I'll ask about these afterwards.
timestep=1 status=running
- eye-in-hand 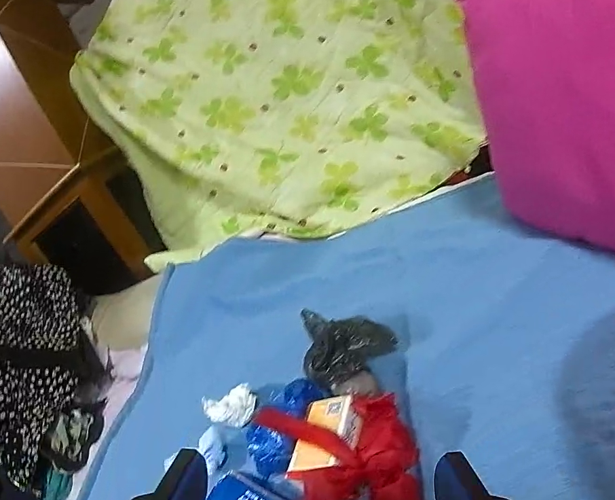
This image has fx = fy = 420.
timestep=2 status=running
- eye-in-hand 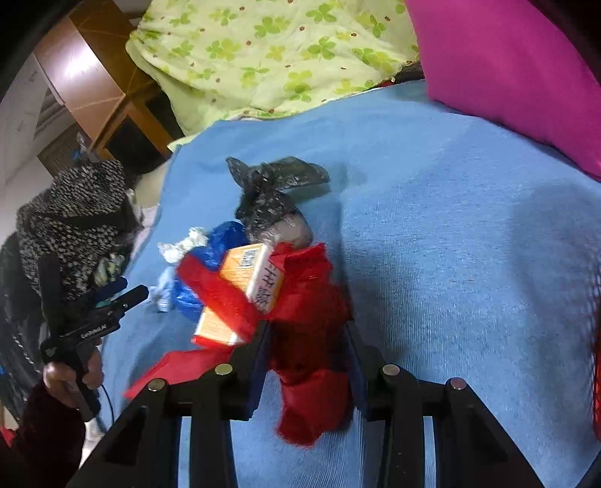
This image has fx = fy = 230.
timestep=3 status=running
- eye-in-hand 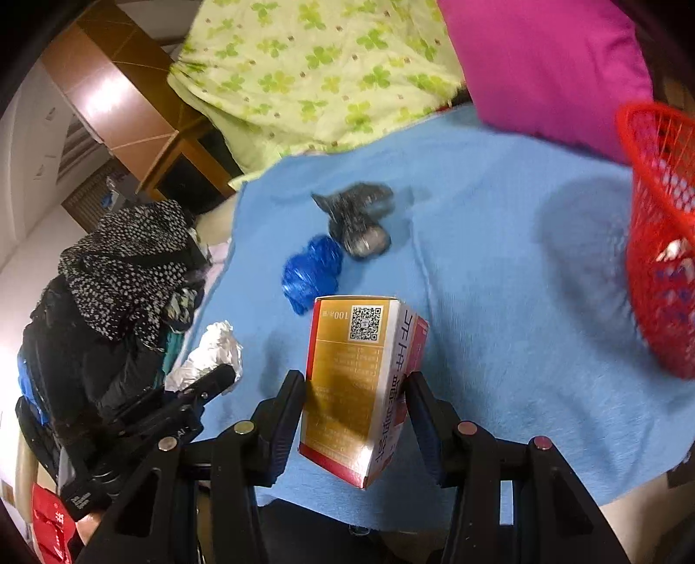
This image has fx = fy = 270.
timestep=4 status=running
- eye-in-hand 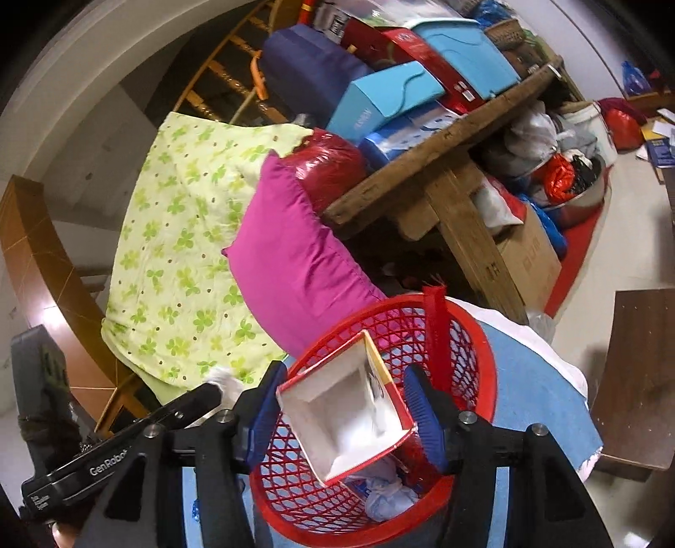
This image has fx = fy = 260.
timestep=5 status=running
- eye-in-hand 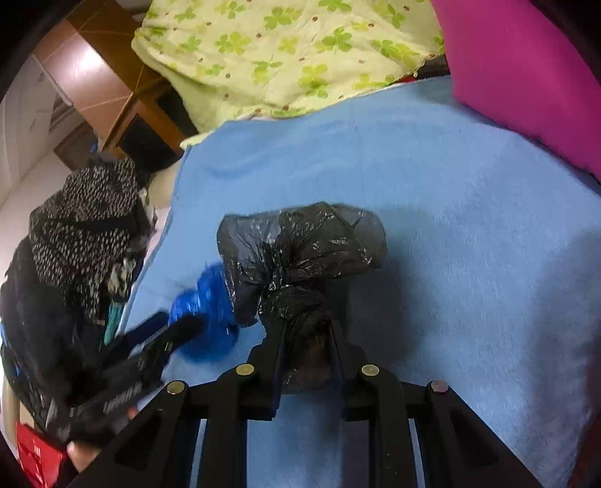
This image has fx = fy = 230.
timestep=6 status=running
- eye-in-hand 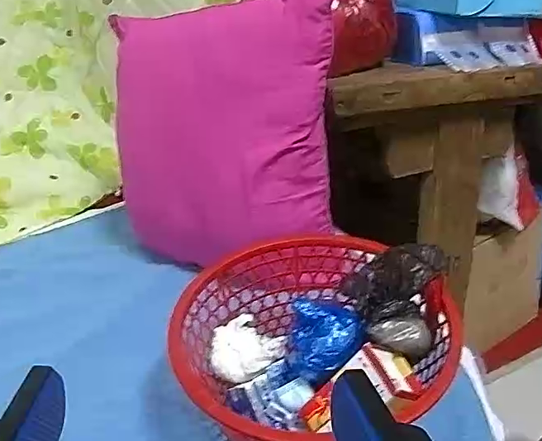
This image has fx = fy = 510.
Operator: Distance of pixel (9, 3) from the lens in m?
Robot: Approx. 1.018 meters
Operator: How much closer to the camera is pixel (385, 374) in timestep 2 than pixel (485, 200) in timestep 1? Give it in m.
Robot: 0.600 meters
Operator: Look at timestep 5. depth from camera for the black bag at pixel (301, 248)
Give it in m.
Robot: Approx. 0.118 meters
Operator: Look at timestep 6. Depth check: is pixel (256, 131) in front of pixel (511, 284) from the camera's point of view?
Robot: Yes
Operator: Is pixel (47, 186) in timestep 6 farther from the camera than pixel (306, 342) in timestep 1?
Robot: Yes
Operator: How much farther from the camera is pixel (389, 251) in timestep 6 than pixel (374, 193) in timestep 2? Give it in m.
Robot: 0.256 meters
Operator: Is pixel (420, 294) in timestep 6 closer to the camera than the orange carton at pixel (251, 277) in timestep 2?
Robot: No
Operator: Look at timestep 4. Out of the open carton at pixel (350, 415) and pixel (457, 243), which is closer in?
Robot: The open carton at pixel (350, 415)
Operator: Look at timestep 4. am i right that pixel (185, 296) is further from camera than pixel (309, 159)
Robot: Yes
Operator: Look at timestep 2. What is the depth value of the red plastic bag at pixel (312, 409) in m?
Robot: Approx. 0.102 meters
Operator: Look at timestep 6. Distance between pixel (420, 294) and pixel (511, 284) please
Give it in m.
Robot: Approx. 0.699 meters
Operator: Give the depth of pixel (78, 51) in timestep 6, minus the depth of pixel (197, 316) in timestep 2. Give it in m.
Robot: 0.885 meters
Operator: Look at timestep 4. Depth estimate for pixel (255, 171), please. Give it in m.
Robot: Approx. 0.584 meters
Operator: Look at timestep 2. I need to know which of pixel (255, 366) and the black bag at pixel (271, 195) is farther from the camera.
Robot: The black bag at pixel (271, 195)
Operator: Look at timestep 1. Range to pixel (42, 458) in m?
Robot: Approx. 0.528 meters
